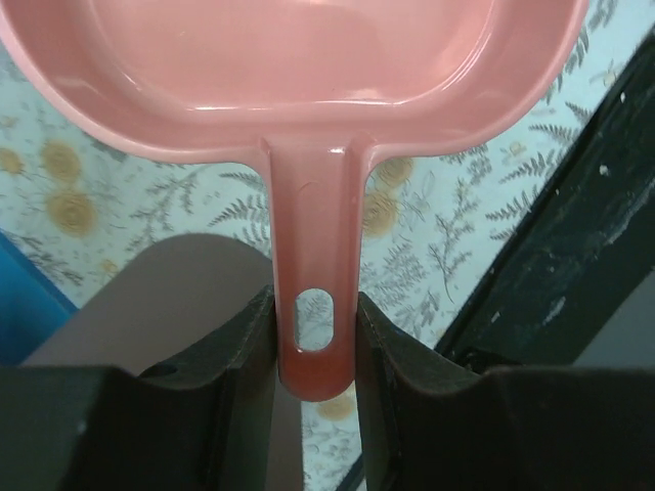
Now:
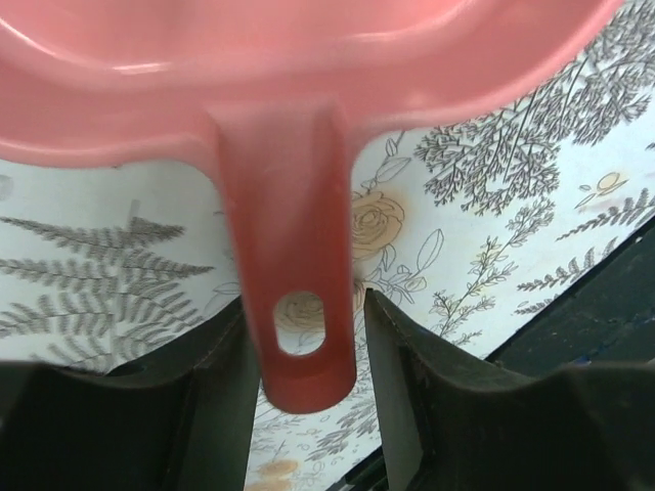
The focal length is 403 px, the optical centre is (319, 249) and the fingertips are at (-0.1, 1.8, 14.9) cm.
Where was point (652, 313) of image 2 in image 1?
[594, 253]
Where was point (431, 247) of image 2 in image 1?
[428, 181]
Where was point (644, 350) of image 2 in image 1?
[598, 289]
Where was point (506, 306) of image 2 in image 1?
[482, 231]
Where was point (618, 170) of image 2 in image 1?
[518, 140]
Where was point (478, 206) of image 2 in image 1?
[448, 158]
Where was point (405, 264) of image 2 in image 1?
[416, 192]
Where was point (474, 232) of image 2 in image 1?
[449, 174]
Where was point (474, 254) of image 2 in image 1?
[453, 188]
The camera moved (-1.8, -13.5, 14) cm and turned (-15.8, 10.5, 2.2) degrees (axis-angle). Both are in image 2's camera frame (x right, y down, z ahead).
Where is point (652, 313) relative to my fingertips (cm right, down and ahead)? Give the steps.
Match in image 1: (594, 253)
Lens distortion: small
With the camera's turn undone = (594, 253) rotated by (15.8, -10.5, -2.2) degrees = (502, 136)
Shift in y = 136 - 313 = -177 px
Pixels from centre = 136 - 249 = -113 px
Depth = (focal length * move down - pixels from centre * move ahead) / shift = (403 * (-13.5) - (-113) * 14) / (-177) = (-5440.5 - (-1582)) / (-177) = -3858.5 / (-177) = 21.8 cm
Right of the camera: about 18.3 cm
Down from the camera: about 3.5 cm
Offset = (right, down, depth) - fingertips = (18.3, 3.5, 21.8) - (-0.1, 1.8, 14.9) = (18.4, 1.7, 6.9) cm
Between the fingers? no
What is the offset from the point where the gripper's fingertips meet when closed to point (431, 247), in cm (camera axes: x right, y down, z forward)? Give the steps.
Match in image 1: (428, 181)
Lens distortion: small
With the camera's turn undone = (428, 181) rotated by (15.8, -10.5, -2.2) degrees = (352, 59)
Shift in y = 59 - 247 = -188 px
Pixels from centre = 59 - 249 = -190 px
Depth = (focal length * move down - pixels from centre * move ahead) / shift = (403 * (-13.5) - (-190) * 14) / (-188) = (-5440.5 - (-2660)) / (-188) = -2780.5 / (-188) = 14.8 cm
Right of the camera = (x - centre x) * depth / focal length = (431 - 319) * 14.8 / 403 = 4.1 cm
Down from the camera = (y - centre y) * depth / focal length = (247 - 249) * 14.8 / 403 = -0.1 cm
Offset = (right, down, depth) - fingertips = (4.1, -0.1, 14.8) - (-0.1, 1.8, 14.9) = (4.2, -1.9, -0.1) cm
Between the fingers? maybe
